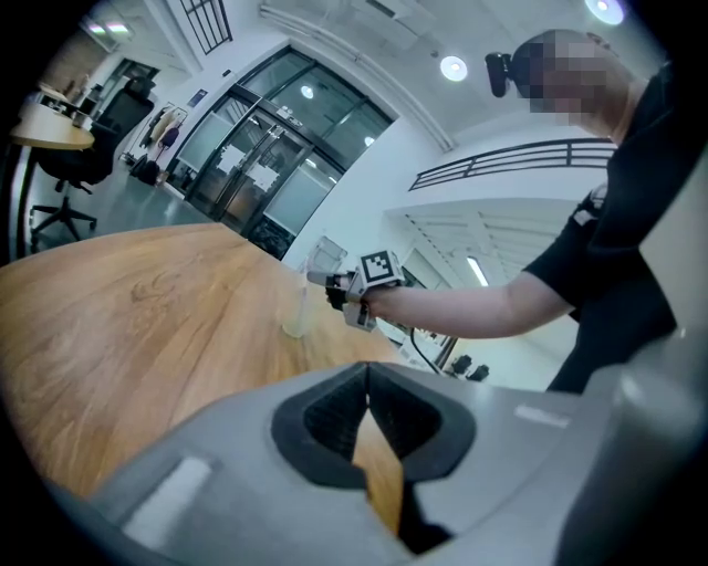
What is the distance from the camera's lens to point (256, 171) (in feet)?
7.86

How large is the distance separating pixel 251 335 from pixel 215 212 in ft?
11.27

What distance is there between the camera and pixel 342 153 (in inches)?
109.30

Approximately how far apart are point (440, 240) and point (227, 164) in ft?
14.07

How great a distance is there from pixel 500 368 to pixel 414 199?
194.64 inches

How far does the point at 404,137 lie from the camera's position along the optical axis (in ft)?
8.94

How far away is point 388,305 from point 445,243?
11.116ft

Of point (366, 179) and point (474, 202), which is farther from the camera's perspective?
point (366, 179)

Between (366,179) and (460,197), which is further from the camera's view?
(366,179)

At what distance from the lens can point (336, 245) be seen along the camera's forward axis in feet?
9.66

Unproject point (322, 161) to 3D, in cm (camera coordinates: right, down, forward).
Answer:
(-67.1, -228.4, 273.9)

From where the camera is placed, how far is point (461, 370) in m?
4.22

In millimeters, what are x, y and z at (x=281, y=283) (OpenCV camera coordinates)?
(-272, 7, 563)

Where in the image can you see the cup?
(295, 315)

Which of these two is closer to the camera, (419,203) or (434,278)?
(419,203)

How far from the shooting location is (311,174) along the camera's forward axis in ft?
9.03

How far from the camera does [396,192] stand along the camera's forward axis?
3.01m

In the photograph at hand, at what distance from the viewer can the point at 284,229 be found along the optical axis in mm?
2891
